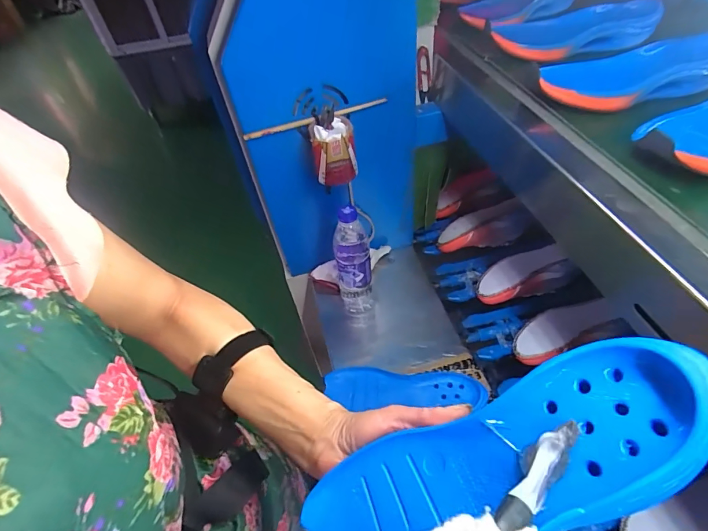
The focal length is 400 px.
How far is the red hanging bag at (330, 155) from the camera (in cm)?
61.4
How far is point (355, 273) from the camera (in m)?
0.695
